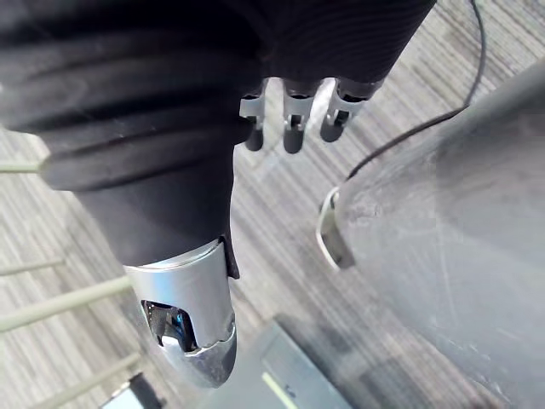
- For this image, is the surface at [446, 150] less than 4 cm away from the camera?
[a] Yes [b] No
- b
- Find the difference in distance from the camera, the surface at [93, 383] versus the surface at [188, 41].
[a] 29.1 cm [b] 6.1 cm [c] 63.2 cm [d] 13.4 cm
- c
- How far back from the surface at [399, 376] is the surface at [109, 369] along the optical axis?
[a] 25.0 cm [b] 11.0 cm [c] 16.5 cm [d] 37.7 cm
- a
- What's the z-distance of the surface at [365, 31] from the camera?
[a] 3.3 cm [b] 28.5 cm [c] 13.9 cm [d] 6.7 cm
- d
- From the camera, how far is the surface at [216, 296]?
[a] 3.5 cm [b] 4.9 cm [c] 7.0 cm [d] 2.5 cm
- c
